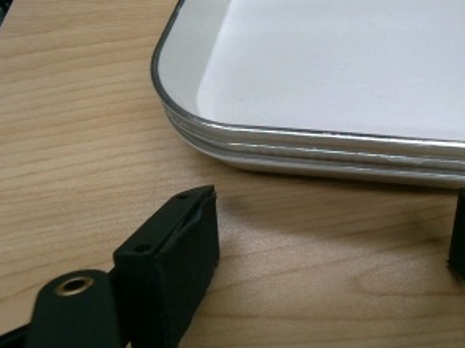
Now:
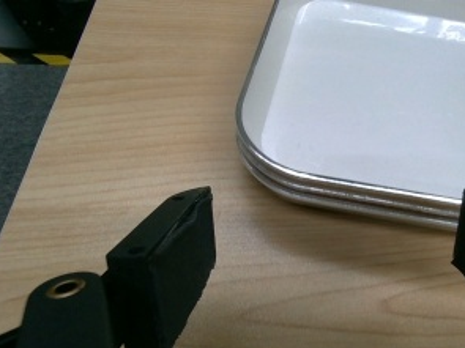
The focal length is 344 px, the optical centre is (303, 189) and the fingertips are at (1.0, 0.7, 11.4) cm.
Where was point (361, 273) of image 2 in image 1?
[325, 246]
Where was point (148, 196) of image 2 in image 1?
[74, 176]
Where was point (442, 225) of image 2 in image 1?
[424, 180]
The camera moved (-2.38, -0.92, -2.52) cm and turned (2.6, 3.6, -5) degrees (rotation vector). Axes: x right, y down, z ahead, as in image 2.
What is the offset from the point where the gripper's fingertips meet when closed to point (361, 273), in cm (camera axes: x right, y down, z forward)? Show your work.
In image 1: (325, 246)
Lens distortion: small
Without the rotation = (325, 246) rotated by (-2.6, -3.6, 5) degrees = (298, 263)
Disparity in x = 298 - 361 = -63 px
Pixels from centre = 298 - 303 = -5 px
Depth = (focal length · move right - pixels from centre · move ahead) / disparity = (344 · (-2.38) - (-5) · (-2.52)) / (-63) = (-818.72 - 12.6) / (-63) = -831.32 / (-63) = 13.2 cm
Right of the camera = (x - centre x) · depth / focal length = (361 - 303) · 13.2 / 344 = 2.2 cm
Down from the camera = (y - centre y) · depth / focal length = (273 - 189) · 13.2 / 344 = 3.2 cm
From the fingertips = (right, down, depth) - fingertips = (2.2, 3.2, 13.2) - (1.0, 0.7, 11.4) = (1.2, 2.5, 1.8) cm
Between the fingers? no
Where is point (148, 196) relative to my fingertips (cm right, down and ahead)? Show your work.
In image 1: (74, 176)
Lens distortion: small
Without the rotation = (74, 176) rotated by (-2.6, -3.6, 5) degrees = (43, 170)
Disparity in x = 43 - 148 = -105 px
Pixels from centre = 43 - 303 = -260 px
Depth = (focal length · move right - pixels from centre · move ahead) / disparity = (344 · (-2.38) - (-260) · (-2.52)) / (-105) = (-818.72 - 655.2) / (-105) = -1473.92 / (-105) = 14.0 cm
Right of the camera = (x - centre x) · depth / focal length = (148 - 303) · 14.0 / 344 = -6.3 cm
Down from the camera = (y - centre y) · depth / focal length = (196 - 189) · 14.0 / 344 = 0.3 cm
From the fingertips = (right, down, depth) - fingertips = (-6.3, 0.3, 14.0) - (1.0, 0.7, 11.4) = (-7.3, -0.4, 2.6) cm
Between the fingers? no
